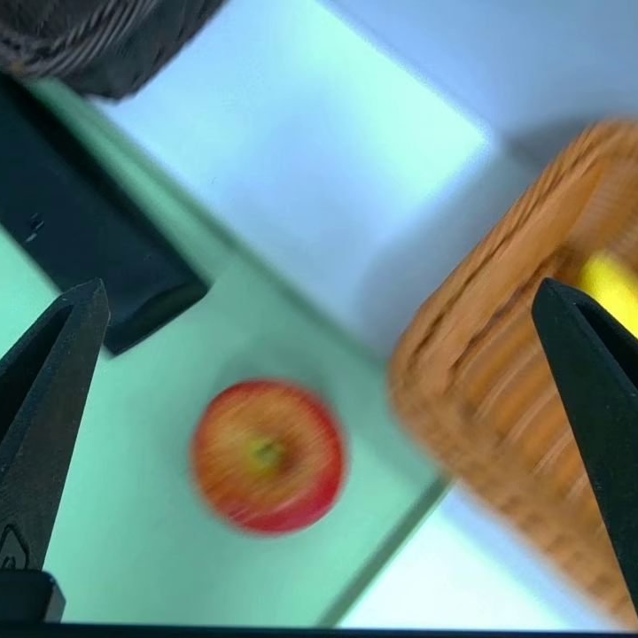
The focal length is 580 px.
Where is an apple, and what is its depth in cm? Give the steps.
Pixel: (266, 450)
Edges: (267, 379), (267, 533)
Size in pixels = 533 - 379 = 154 px
Actual size ≈ 7.0 cm
Depth = focal length * actual size / size in pixels = 580 * 7.0 / 154 = 26.4 cm
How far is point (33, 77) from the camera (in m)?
0.269
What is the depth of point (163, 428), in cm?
32.9
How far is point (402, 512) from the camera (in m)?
0.323
